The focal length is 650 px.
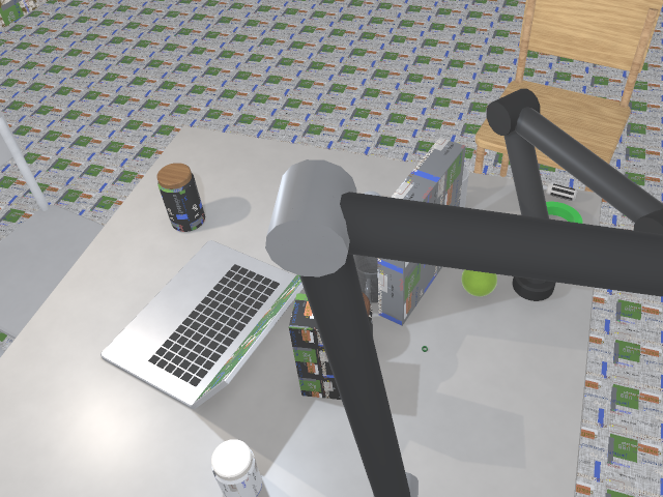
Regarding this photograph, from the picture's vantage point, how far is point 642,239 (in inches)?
18.14

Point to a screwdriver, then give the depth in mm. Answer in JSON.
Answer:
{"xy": [560, 192], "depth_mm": 1387}

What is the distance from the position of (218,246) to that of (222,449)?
50.8 centimetres

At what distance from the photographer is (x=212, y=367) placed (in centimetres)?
115.3

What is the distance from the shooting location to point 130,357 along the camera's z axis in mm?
1178

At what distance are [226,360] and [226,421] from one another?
11.5 centimetres

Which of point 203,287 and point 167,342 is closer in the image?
point 167,342

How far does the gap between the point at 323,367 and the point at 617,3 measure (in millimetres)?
1699

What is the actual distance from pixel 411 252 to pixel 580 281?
4.86 inches

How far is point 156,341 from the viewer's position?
3.935 feet

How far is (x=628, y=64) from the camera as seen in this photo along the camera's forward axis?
2.190 meters

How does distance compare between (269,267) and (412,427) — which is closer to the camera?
(412,427)

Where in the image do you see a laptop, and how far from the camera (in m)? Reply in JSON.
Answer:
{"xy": [204, 324], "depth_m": 1.218}

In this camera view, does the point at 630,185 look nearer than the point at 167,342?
Yes

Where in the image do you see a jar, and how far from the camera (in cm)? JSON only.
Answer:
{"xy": [236, 469], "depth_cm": 92.7}

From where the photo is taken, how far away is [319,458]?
40.79 inches

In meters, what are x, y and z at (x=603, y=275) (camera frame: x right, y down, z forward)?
(0.192, 0.019, 0.459)

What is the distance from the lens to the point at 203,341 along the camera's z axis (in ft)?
3.908

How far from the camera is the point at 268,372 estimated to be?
1.152 m

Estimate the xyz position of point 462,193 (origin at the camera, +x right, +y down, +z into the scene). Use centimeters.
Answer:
(27.0, -11.4, 133.9)
